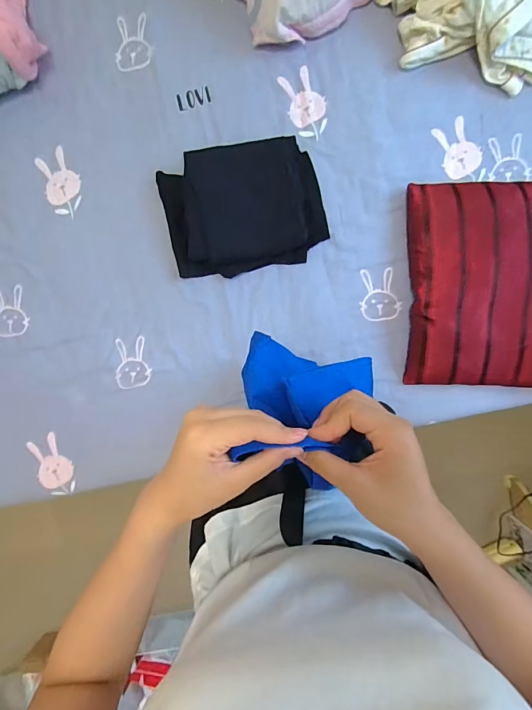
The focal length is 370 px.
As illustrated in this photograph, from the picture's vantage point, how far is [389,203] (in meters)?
0.824

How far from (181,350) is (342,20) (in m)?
0.799

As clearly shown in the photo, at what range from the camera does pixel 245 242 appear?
818 mm

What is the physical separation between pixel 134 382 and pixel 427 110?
897mm

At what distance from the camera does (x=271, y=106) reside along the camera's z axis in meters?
0.837

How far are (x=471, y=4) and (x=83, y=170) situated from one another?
0.873 metres

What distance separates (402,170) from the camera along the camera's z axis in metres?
0.821

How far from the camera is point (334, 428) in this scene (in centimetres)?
27.0

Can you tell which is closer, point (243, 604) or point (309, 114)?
point (243, 604)

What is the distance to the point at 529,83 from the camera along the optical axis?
77.9 centimetres

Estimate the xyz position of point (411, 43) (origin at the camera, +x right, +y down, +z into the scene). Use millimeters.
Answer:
(307, -654, 779)

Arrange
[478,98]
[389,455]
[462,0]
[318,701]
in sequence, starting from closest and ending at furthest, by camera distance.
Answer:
1. [318,701]
2. [389,455]
3. [462,0]
4. [478,98]

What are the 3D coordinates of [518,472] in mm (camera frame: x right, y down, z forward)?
(849, 394, 1244)

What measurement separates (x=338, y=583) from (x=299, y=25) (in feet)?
3.292

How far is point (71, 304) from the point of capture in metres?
0.892

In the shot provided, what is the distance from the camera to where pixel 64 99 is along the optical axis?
0.875 meters

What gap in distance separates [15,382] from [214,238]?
0.612 metres

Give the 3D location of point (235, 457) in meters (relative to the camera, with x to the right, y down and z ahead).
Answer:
(-0.022, 0.074, 0.266)

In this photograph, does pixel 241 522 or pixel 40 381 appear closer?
pixel 241 522

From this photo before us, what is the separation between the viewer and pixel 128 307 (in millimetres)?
877

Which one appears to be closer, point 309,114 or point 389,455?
point 389,455

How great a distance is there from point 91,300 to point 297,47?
0.741 meters

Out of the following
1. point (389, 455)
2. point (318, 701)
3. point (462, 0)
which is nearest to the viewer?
point (318, 701)
